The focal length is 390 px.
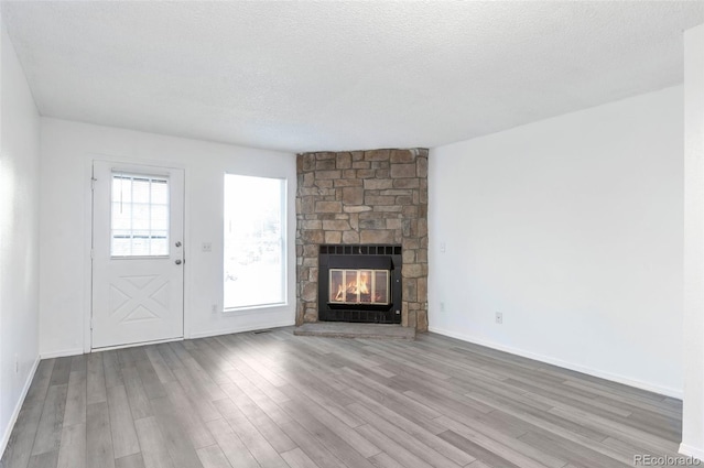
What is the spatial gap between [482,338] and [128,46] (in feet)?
14.0

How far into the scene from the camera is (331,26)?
217 centimetres

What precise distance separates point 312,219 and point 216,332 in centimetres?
188

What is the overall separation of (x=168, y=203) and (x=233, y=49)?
2.66m

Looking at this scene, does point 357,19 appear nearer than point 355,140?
Yes

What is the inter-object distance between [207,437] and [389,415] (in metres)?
1.17

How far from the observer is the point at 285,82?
9.66 feet

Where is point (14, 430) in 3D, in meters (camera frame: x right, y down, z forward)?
(-2.11, 1.23, 2.44)

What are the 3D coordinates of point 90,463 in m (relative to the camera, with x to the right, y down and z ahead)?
(-1.41, 1.24, 2.10)

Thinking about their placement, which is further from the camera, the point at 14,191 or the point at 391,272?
the point at 391,272

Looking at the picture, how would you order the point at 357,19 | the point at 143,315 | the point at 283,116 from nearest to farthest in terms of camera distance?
the point at 357,19, the point at 283,116, the point at 143,315

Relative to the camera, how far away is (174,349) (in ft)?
13.8

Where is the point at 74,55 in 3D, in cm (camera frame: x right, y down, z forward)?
(-182, -117, 256)

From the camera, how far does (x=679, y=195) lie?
2975mm

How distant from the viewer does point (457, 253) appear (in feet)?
15.7

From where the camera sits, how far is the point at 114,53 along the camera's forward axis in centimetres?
252

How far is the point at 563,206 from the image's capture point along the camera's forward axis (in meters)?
3.73

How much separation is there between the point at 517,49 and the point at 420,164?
105 inches

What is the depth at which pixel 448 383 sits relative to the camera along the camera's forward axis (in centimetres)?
326

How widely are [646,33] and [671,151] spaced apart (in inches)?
47.0

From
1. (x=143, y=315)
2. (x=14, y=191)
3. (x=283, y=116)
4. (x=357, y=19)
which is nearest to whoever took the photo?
(x=357, y=19)

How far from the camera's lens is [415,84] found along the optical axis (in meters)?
2.98

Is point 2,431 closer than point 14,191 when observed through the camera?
Yes
